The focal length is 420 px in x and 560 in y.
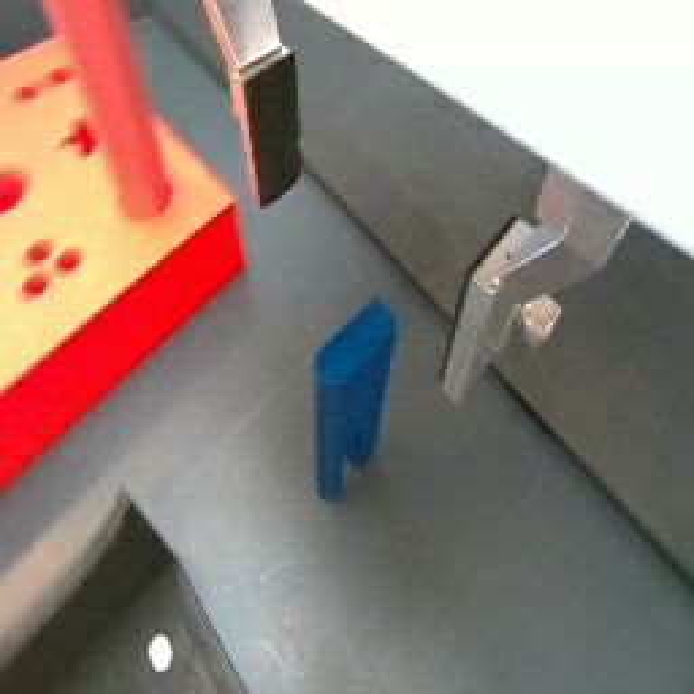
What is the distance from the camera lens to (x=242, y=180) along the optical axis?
0.36 meters

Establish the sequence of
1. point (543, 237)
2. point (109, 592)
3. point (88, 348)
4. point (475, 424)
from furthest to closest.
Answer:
point (475, 424), point (88, 348), point (109, 592), point (543, 237)

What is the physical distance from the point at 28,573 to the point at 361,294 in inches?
9.30

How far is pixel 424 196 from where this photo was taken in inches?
12.06

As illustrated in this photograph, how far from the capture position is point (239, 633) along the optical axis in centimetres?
21.5

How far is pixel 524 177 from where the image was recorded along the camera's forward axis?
0.883ft

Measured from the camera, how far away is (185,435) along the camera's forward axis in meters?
0.26

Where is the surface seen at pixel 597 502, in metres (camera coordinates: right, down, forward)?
(0.156, 0.071, 0.252)

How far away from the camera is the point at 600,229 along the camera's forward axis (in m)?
0.09

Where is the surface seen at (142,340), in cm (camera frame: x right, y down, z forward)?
(-12.8, -0.3, 27.4)

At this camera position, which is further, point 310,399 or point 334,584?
point 310,399

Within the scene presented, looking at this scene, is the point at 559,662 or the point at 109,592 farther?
the point at 559,662

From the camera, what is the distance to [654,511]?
23.5cm

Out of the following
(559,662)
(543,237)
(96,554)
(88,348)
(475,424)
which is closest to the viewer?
(543,237)

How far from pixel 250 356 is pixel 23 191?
180 mm

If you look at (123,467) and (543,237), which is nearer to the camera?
(543,237)

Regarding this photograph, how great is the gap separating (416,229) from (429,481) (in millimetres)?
138

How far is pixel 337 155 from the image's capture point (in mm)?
348

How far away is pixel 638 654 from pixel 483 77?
24.9cm

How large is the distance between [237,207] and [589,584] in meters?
0.31

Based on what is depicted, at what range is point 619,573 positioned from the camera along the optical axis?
23.5 cm

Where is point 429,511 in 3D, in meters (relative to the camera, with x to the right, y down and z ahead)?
(0.053, 0.072, 0.247)

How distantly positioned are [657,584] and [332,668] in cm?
18.3
